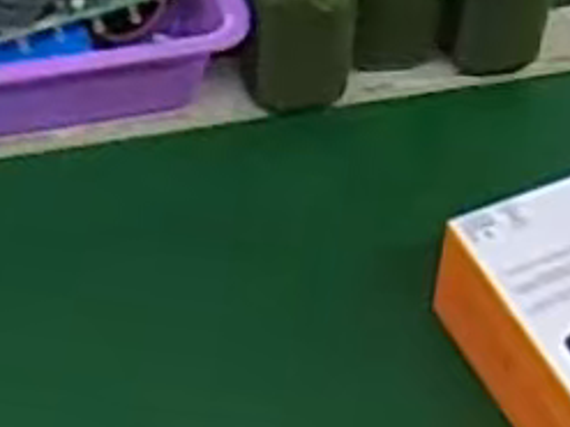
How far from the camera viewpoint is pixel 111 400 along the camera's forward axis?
946 millimetres

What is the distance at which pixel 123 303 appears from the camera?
943 millimetres

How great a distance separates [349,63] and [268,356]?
0.299m

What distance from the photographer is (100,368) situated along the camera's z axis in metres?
0.943

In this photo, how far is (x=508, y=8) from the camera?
0.731 metres

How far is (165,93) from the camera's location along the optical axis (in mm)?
706

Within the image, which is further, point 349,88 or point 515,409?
point 349,88

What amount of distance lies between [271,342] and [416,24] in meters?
0.302

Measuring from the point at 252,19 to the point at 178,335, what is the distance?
0.332 m

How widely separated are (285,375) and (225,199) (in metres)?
0.125

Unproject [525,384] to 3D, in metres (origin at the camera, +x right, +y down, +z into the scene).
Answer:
(0.103, 0.073, 0.597)

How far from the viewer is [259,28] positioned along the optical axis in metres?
0.694

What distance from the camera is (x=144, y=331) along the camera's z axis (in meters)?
0.949

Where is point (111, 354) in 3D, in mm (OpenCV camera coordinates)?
(-113, 92, 944)

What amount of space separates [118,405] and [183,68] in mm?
324

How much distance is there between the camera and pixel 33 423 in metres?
0.930

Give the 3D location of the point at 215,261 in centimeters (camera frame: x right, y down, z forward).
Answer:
(-4.6, 3.2, 95.9)

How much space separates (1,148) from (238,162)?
0.792 ft

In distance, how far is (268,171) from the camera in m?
0.931
